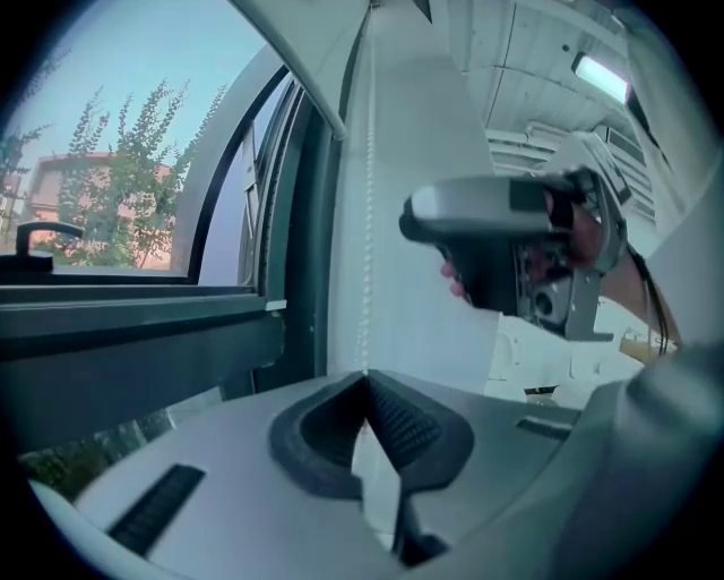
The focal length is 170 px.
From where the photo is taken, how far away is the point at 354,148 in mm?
232

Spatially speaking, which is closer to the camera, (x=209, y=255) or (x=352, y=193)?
(x=352, y=193)

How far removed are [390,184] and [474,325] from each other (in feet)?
0.721

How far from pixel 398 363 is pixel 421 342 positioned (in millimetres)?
42

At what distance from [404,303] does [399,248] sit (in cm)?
7.1

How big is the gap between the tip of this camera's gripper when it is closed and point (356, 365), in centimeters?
14.0

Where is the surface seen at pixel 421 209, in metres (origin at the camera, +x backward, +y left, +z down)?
(-0.090, -0.034, -0.046)

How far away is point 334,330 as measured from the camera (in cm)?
24.4

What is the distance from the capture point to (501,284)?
0.376ft

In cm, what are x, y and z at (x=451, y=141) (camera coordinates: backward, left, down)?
(-18.4, -12.9, -21.3)

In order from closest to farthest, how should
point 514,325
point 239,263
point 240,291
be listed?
point 240,291 < point 239,263 < point 514,325

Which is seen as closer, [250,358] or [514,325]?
[250,358]

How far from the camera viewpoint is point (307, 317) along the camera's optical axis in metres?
0.216

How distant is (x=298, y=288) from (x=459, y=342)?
8.74 inches

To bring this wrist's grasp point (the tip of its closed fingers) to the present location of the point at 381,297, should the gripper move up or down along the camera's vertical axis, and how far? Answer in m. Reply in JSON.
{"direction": "up", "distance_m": 0.042}

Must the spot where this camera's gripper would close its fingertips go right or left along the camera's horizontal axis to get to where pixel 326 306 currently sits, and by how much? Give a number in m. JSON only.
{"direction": "left", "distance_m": 0.060}

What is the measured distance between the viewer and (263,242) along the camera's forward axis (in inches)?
7.22

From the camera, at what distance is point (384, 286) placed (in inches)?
8.74

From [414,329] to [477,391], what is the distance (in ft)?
0.426

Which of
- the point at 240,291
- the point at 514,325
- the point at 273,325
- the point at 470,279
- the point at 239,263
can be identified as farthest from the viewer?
the point at 514,325

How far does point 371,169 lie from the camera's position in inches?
8.80

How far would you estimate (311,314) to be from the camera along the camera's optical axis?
0.214m

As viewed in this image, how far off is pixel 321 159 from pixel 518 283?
0.915 ft

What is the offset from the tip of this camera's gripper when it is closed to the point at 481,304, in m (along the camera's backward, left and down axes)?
(-0.015, -0.090, -0.040)

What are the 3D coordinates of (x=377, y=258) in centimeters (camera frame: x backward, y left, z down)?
(-22.5, -1.9, -4.0)

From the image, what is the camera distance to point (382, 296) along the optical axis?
223 millimetres
